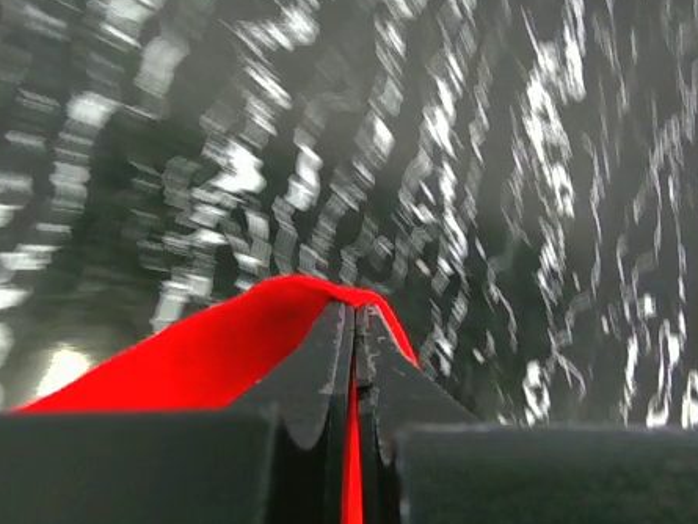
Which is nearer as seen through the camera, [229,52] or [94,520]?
[94,520]

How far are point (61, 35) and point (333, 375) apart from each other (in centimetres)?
49.4

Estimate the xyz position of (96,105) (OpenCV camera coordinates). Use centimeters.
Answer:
(-20.0, -12.4, 48.3)

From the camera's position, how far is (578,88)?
2.021 feet

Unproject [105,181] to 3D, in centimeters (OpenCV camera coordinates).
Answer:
(-18.8, -6.3, 47.5)

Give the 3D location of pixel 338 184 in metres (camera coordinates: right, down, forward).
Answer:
(-0.009, -0.067, 0.526)

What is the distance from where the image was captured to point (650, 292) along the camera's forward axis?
0.592 meters

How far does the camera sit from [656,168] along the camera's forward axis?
624mm

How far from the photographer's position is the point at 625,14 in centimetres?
65.4

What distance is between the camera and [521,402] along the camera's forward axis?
534mm

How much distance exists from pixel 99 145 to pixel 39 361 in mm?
168

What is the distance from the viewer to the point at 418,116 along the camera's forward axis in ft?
1.836

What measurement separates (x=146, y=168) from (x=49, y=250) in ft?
0.309

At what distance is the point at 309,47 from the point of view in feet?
1.780

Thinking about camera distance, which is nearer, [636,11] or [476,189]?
[476,189]

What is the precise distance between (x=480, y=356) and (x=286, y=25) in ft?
1.115

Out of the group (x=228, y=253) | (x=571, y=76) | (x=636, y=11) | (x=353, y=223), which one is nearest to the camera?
(x=228, y=253)

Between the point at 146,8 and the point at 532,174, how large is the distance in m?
0.378

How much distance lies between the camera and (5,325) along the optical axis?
1.438 feet

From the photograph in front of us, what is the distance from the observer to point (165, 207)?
48.3 centimetres

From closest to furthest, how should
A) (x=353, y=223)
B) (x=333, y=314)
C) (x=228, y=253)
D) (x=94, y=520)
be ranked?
(x=94, y=520), (x=333, y=314), (x=228, y=253), (x=353, y=223)

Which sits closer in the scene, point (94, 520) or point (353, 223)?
point (94, 520)

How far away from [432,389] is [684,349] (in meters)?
0.595
